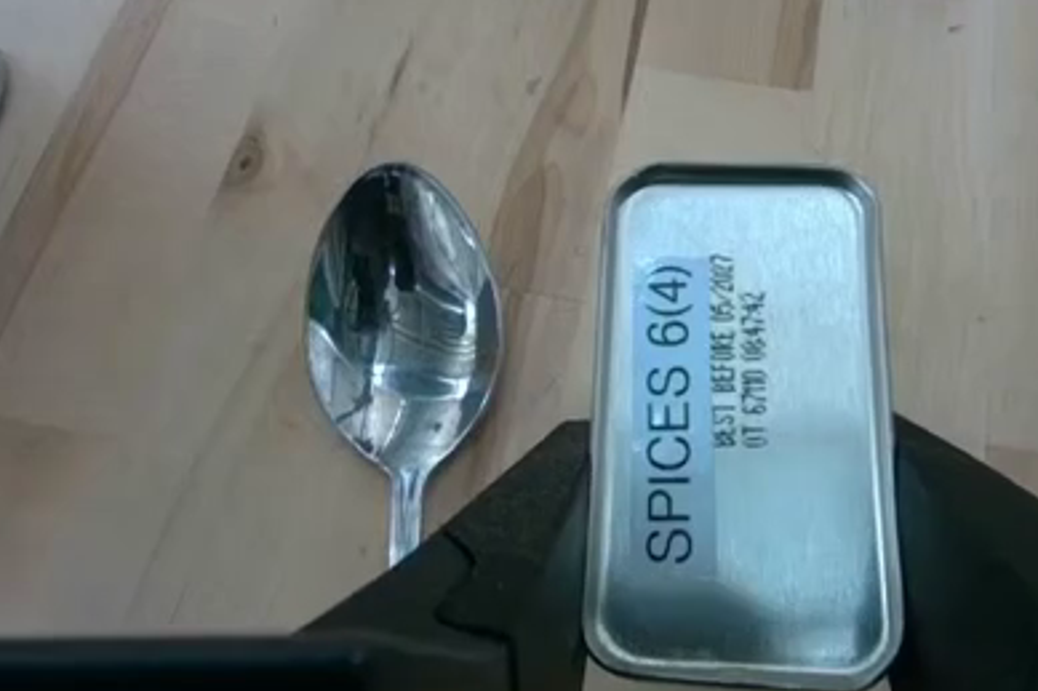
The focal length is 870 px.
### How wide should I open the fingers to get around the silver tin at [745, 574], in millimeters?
Approximately 31 mm.

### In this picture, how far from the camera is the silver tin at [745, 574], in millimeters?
Roughly 86 mm.

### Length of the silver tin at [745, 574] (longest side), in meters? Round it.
0.06 m, roughly.

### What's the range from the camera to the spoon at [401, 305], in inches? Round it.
Somewhere near 7 in.

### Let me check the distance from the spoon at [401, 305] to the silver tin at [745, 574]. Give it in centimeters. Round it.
The distance is about 10 cm.

